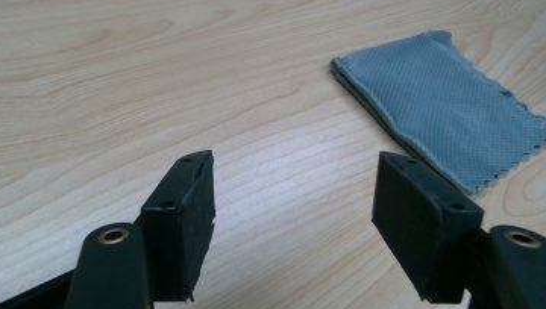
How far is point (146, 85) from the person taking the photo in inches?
7.58

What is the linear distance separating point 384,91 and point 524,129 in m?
0.102

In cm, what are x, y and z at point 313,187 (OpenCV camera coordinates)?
(2.1, 1.7, 17.4)

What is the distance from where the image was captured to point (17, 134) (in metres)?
0.157

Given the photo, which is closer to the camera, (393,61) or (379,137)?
(379,137)

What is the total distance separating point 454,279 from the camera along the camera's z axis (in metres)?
0.072

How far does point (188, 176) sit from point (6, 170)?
4.68 inches

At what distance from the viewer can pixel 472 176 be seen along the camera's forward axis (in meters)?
0.193

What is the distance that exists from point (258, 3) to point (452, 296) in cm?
25.8

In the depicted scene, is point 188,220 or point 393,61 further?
point 393,61

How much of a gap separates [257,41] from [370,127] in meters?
0.103

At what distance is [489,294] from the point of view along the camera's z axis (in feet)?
0.209

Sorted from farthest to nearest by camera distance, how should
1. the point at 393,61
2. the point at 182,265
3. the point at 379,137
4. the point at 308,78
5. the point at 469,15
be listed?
the point at 469,15 > the point at 393,61 > the point at 308,78 > the point at 379,137 > the point at 182,265

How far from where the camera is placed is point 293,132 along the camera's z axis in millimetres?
194

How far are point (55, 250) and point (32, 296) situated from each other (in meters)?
0.084

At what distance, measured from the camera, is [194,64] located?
21.2 centimetres

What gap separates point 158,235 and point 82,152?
114 millimetres

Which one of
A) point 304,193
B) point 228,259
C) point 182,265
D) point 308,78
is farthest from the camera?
point 308,78

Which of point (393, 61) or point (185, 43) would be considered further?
point (393, 61)

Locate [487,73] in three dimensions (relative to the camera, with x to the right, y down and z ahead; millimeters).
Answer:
(177, -67, 276)

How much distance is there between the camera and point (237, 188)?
16.4 cm

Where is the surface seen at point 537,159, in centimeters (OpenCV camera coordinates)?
(17.6, 0.4, 22.3)

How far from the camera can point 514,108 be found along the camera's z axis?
247 mm
